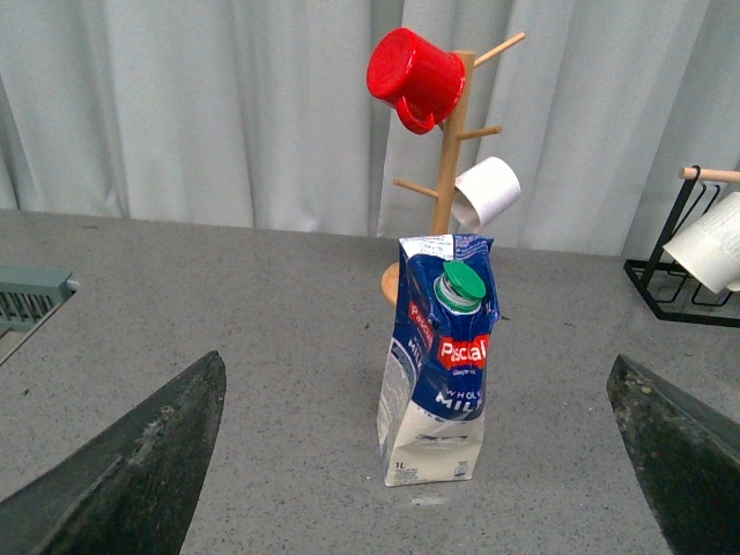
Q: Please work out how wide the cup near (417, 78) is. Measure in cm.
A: 9.4 cm.
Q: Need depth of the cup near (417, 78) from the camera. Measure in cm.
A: 41.3 cm.
